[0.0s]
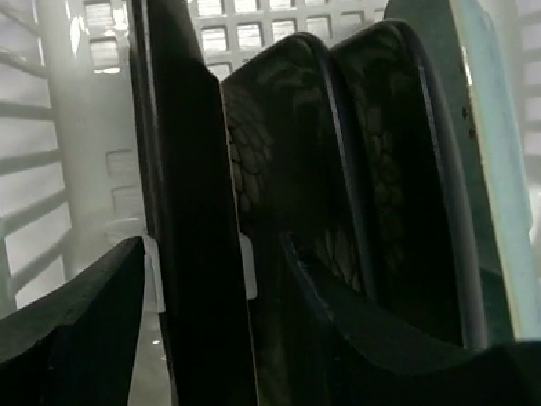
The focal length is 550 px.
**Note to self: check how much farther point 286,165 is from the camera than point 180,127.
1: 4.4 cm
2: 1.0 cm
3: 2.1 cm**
1: 4.4 cm

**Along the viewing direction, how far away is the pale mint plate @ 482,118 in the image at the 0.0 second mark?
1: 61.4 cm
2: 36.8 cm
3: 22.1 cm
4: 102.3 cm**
3: 22.1 cm

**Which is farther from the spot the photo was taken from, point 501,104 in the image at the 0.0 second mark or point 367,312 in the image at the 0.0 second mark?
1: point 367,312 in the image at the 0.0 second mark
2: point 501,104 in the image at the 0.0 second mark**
2: point 501,104 in the image at the 0.0 second mark

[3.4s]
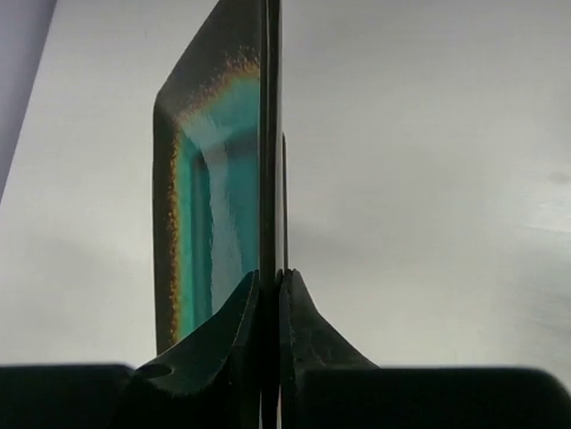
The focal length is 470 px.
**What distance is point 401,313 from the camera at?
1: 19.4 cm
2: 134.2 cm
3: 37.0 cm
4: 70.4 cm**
3: 37.0 cm

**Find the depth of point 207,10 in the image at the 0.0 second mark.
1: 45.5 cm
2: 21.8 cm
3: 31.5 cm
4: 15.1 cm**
3: 31.5 cm

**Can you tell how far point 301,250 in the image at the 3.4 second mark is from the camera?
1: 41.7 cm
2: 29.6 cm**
1: 41.7 cm

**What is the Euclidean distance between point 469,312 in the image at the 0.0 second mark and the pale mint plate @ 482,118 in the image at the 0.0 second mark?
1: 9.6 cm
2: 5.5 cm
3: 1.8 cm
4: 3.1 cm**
1: 9.6 cm

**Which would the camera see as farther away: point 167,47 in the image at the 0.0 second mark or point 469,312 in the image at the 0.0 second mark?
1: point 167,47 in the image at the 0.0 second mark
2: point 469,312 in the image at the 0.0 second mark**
2: point 469,312 in the image at the 0.0 second mark

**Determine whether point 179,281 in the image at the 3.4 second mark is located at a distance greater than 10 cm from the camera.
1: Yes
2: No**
1: Yes

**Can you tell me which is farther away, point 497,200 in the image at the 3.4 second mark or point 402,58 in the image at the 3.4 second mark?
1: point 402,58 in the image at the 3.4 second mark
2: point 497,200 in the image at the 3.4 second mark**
1: point 402,58 in the image at the 3.4 second mark

